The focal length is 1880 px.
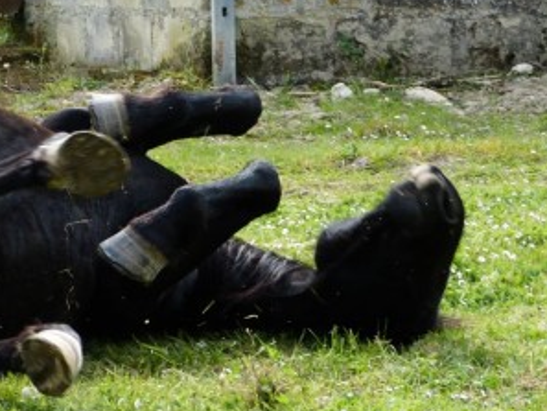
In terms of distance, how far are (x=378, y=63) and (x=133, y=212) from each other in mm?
6779

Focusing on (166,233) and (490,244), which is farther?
(490,244)

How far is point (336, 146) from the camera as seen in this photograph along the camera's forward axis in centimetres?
1011

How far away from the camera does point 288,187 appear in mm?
8929

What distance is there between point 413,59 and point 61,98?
90.3 inches

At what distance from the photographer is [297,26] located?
12.1 meters

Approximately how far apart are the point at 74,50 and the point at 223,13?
176cm

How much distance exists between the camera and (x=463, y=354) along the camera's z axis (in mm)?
5482

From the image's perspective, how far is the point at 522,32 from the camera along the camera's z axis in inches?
487

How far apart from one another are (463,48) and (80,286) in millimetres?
7179

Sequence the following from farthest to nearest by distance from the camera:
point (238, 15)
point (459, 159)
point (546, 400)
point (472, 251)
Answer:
point (238, 15)
point (459, 159)
point (472, 251)
point (546, 400)

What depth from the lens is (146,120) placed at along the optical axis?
19.0 ft

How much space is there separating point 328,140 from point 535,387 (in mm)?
5383

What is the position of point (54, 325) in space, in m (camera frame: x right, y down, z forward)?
(-0.60, 0.33, 5.11)

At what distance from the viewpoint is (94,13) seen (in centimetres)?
1302

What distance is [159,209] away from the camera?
17.4ft

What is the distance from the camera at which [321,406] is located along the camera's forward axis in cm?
495

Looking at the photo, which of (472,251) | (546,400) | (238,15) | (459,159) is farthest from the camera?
(238,15)

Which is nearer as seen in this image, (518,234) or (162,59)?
(518,234)

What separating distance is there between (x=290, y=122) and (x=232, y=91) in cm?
515

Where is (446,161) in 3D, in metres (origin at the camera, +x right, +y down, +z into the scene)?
(0.88, -0.22, 9.58)

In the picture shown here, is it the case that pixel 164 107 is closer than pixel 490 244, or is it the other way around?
pixel 164 107

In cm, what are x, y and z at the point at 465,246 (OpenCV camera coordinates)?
(72, 15, 714)
